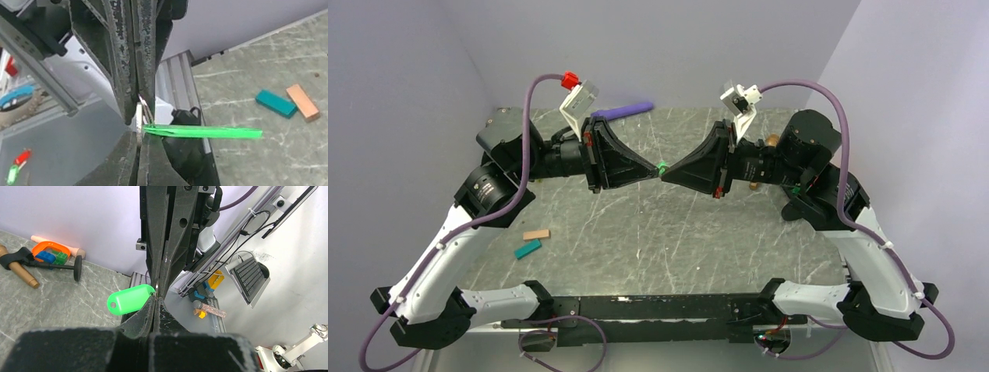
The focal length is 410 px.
The range from the camera to pixel [228, 105] is 79.2 cm.
The range from the camera to pixel [226, 94] is 81.1 cm.
The range from the camera to pixel [174, 5] is 21.1 cm.
The range from the camera to pixel [304, 113] is 70.1 cm.
The range from the camera to pixel [10, 137] is 100.4 cm.
The range from the camera to pixel [317, 70] is 75.7 cm.
